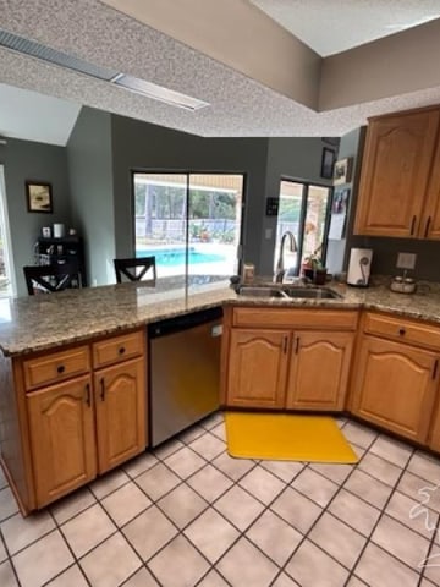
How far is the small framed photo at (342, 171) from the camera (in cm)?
285.7
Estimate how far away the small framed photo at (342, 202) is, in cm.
291.5
